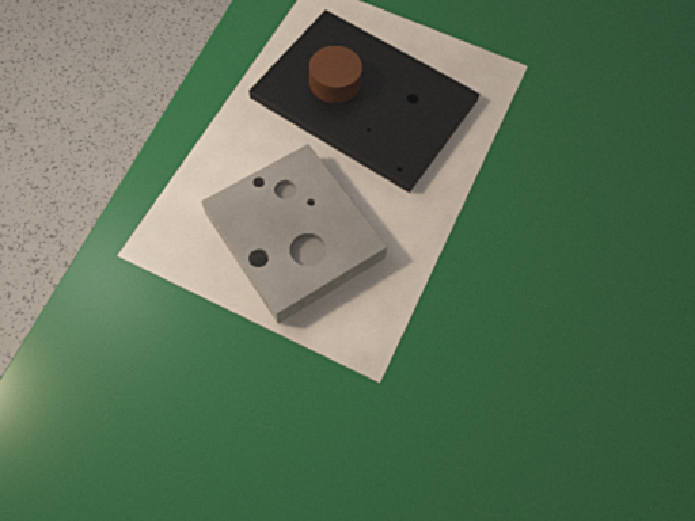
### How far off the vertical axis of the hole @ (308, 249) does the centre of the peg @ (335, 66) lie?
roughly 7.5 inches

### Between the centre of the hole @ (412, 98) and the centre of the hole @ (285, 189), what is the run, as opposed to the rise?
roughly 6.5 inches

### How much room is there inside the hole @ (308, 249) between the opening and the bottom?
roughly 0.3 inches

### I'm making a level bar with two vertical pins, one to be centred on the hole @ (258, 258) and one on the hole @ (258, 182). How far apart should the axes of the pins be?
roughly 2.9 inches

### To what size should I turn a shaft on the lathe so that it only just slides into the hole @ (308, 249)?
roughly 1.2 inches

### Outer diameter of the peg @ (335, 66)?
roughly 2.0 inches

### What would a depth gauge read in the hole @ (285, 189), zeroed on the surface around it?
roughly 0.3 inches

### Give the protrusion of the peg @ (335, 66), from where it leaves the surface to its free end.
roughly 0.9 inches

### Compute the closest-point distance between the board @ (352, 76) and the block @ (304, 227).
roughly 0.9 inches

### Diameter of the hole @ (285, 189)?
roughly 0.8 inches

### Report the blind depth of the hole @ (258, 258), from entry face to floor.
roughly 0.7 inches

